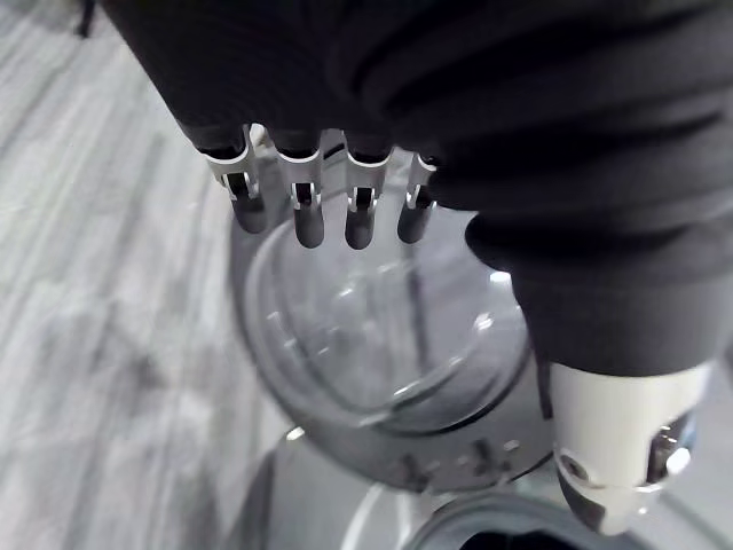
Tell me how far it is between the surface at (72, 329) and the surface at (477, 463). About 597mm apart.
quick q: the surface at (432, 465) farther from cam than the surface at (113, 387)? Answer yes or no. no
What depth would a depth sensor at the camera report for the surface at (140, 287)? Its depth is about 625mm.
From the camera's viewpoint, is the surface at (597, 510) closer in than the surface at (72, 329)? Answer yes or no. yes
